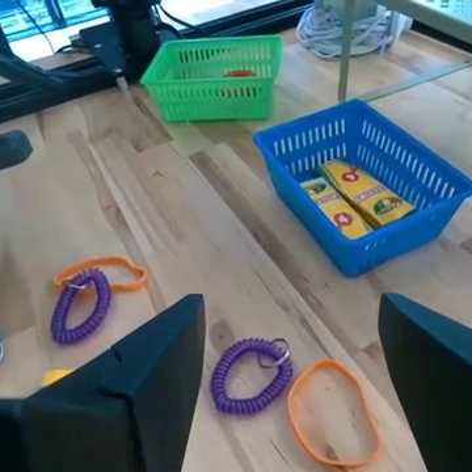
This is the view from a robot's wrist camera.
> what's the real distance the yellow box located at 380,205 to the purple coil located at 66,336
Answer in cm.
26.2 cm.
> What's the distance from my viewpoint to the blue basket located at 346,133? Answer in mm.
406 mm.
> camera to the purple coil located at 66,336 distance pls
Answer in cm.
30.3 cm.
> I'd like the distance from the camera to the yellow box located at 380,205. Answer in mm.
352 mm.
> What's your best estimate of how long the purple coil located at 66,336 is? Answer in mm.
59 mm.
